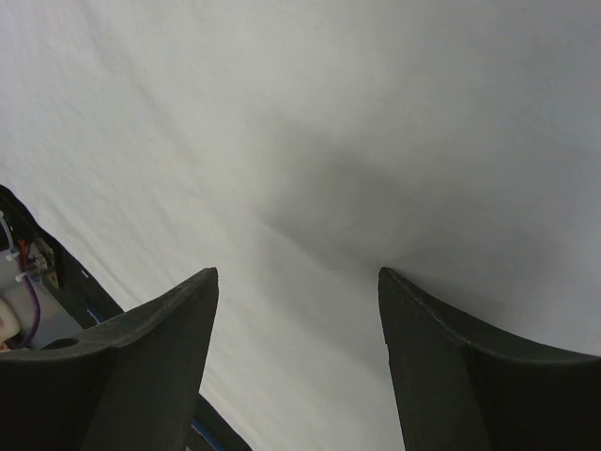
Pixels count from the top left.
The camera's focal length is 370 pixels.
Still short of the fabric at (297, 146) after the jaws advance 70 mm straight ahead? no
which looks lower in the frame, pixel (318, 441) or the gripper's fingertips pixel (318, 441)
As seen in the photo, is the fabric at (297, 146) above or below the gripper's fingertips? above
